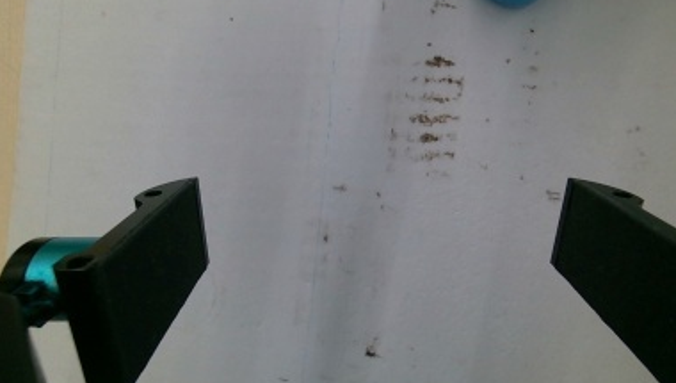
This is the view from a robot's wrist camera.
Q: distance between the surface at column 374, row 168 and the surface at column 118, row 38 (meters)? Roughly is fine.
approx 0.18 m
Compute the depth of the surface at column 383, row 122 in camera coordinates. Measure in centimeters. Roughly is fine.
The depth is 23 cm.
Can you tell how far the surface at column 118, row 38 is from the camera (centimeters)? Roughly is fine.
Around 24 cm.
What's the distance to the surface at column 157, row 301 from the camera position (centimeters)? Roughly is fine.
Its depth is about 8 cm.
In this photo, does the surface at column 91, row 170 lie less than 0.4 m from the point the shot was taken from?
yes
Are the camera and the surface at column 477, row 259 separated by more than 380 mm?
no
